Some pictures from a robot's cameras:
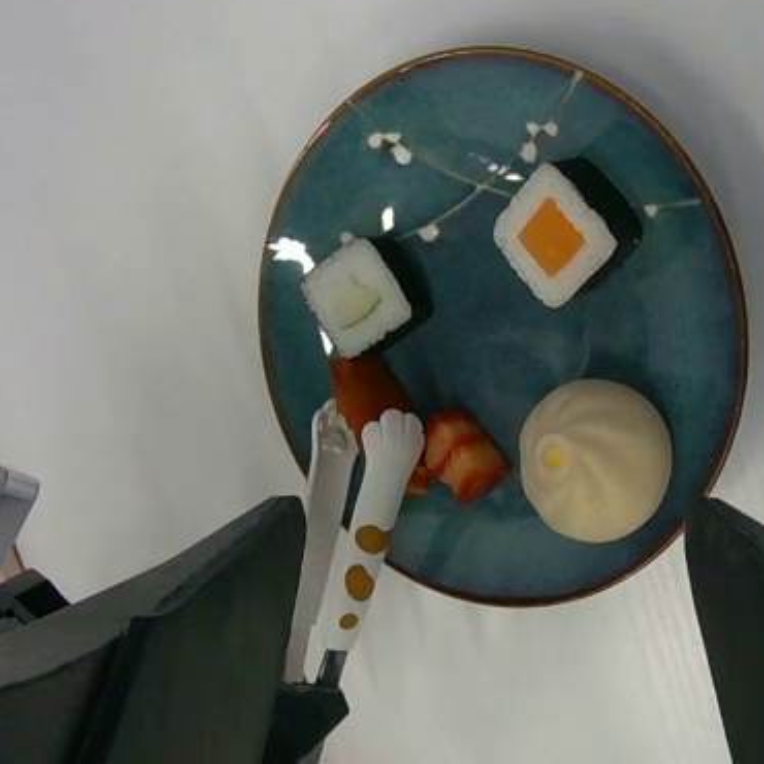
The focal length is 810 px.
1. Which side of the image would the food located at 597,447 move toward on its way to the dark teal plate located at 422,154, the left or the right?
left
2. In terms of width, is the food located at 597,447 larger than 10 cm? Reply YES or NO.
NO
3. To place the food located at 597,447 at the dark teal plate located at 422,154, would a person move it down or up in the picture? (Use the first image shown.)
up
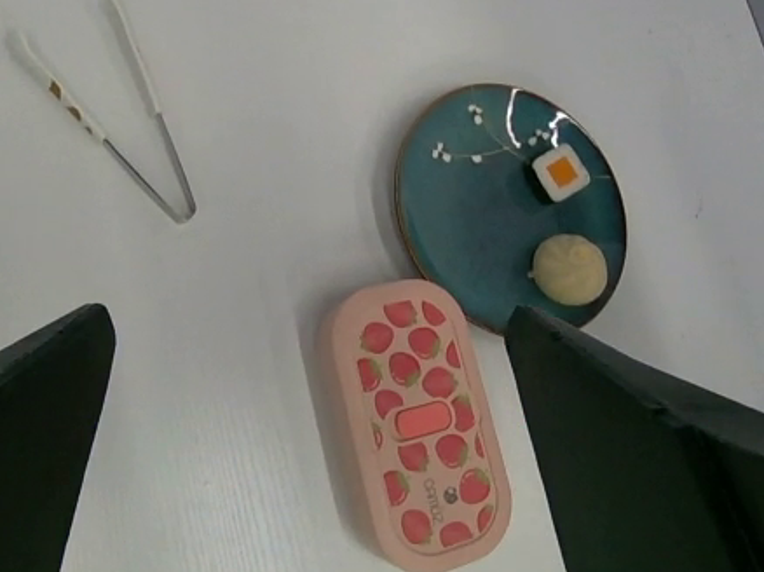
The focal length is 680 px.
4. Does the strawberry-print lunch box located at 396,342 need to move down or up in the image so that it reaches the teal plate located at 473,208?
up
